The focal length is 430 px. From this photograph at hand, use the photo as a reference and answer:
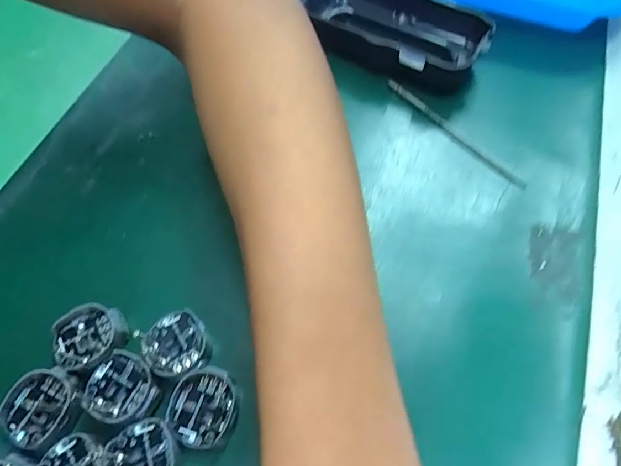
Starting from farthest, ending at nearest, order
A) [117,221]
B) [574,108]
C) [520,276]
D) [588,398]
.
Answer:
1. [574,108]
2. [117,221]
3. [520,276]
4. [588,398]

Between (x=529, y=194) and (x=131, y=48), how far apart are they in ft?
0.830

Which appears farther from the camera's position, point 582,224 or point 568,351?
point 582,224

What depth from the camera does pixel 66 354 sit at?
7.25 inches

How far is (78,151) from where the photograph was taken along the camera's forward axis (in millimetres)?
238

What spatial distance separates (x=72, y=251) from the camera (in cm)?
21.4

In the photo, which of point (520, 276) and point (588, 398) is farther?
point (520, 276)

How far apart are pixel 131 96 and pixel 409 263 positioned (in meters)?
0.191

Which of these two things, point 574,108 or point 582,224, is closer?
point 582,224

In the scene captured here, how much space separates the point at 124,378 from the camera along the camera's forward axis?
17.9 cm

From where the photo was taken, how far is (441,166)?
0.231 metres

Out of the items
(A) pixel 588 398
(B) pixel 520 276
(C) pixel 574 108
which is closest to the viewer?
(A) pixel 588 398

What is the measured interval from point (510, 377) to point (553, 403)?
0.019 meters

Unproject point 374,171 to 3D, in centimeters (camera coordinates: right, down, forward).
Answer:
(3.5, -3.4, 23.2)

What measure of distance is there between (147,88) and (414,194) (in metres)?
0.174

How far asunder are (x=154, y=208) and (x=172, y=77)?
98 millimetres

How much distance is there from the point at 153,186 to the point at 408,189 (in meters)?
0.135

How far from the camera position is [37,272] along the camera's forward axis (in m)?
0.209

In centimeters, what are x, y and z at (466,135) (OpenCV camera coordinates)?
(8.7, -5.5, 23.8)

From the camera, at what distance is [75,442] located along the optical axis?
0.551ft

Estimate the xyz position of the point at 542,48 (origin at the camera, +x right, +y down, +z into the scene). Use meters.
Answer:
(0.147, -0.116, 0.267)

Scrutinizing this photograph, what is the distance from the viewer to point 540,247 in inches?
8.08

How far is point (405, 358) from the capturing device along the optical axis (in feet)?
0.607
